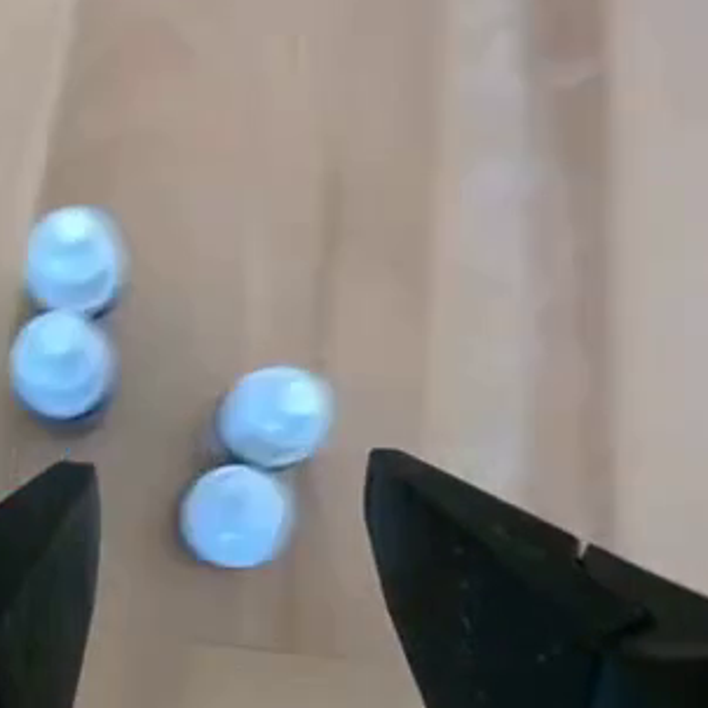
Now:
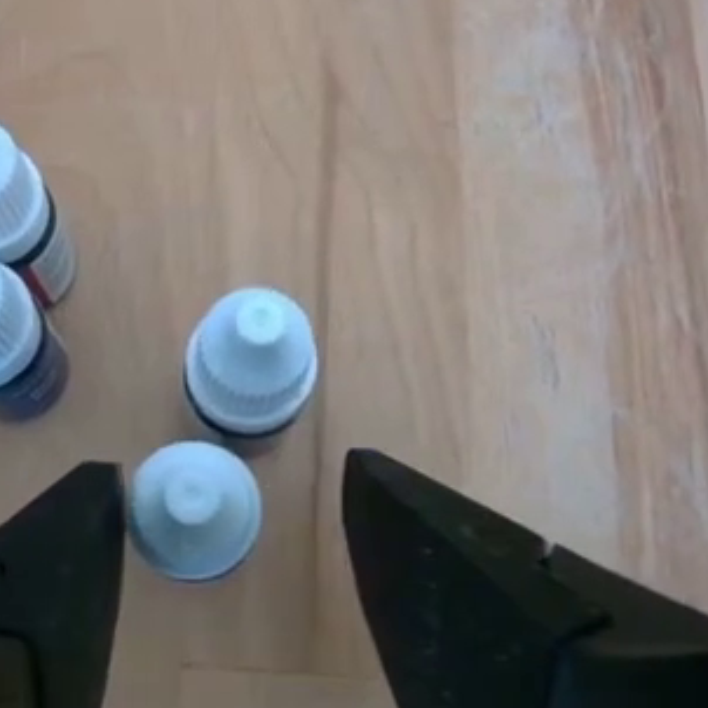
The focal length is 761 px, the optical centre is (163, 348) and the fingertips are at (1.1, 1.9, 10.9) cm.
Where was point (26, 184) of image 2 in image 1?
[113, 263]
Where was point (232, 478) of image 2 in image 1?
[264, 496]
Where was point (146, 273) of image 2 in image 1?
[178, 320]
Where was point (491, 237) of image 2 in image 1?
[449, 320]
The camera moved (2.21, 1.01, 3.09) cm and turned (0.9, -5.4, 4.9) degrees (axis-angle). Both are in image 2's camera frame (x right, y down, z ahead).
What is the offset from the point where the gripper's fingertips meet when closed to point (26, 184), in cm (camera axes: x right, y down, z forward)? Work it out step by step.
Match in image 1: (113, 263)
Lens distortion: small
Without the rotation = (113, 263) rotated by (-0.9, 5.4, -4.9) degrees = (178, 277)
Parallax in x = 178 − 26 = 152 px
Pixels from centre = 178 − 163 = 15 px
Depth = (focal length × move right − pixels from centre × move ahead) / parallax = (761 × 2.21 − 15 × 3.09) / 152 = (1681.81 − 46.35) / 152 = 1635.46 / 152 = 10.8 cm
Right of the camera = (x − centre x) × depth / focal length = (26 − 163) × 10.8 / 761 = -1.9 cm
Down from the camera = (y − centre y) × depth / focal length = (184 − 348) × 10.8 / 761 = -2.3 cm
Offset = (right, down, depth) − fingertips = (-1.9, -2.3, 10.8) − (1.1, 1.9, 10.9) = (-3.0, -4.2, -0.1) cm
Would the fingertips close on that exact spot? no
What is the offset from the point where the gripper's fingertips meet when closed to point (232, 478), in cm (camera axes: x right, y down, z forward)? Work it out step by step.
Match in image 1: (264, 496)
Lens distortion: small
Without the rotation = (264, 496) rotated by (-0.9, 5.4, -4.9) degrees = (352, 499)
Parallax in x = 352 − 232 = 120 px
Pixels from centre = 352 − 163 = 189 px
Depth = (focal length × move right − pixels from centre × move ahead) / parallax = (761 × 2.21 − 189 × 3.09) / 120 = (1681.81 − 584.01) / 120 = 1097.8 / 120 = 9.1 cm
Right of the camera = (x − centre x) × depth / focal length = (232 − 163) × 9.1 / 761 = 0.8 cm
Down from the camera = (y − centre y) × depth / focal length = (478 − 348) × 9.1 / 761 = 1.6 cm
Offset = (right, down, depth) − fingertips = (0.8, 1.6, 9.1) − (1.1, 1.9, 10.9) = (-0.3, -0.3, -1.8) cm
Would the fingertips close on that exact spot? yes
